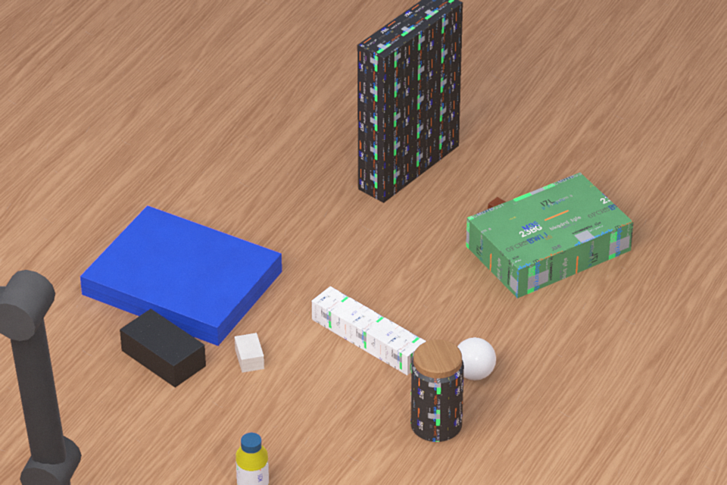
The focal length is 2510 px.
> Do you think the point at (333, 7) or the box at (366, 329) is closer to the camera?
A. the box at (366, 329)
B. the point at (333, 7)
A
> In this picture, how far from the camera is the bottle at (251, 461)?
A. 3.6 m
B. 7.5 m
A
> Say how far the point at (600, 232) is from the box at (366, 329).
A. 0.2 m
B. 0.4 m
B
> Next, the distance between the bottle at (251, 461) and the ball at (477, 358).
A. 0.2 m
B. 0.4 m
B
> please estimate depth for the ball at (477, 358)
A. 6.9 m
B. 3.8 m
B
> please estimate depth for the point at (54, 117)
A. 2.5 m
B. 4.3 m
B
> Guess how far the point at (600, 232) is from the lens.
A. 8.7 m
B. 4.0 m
B
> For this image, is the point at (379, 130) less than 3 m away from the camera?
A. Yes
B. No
B
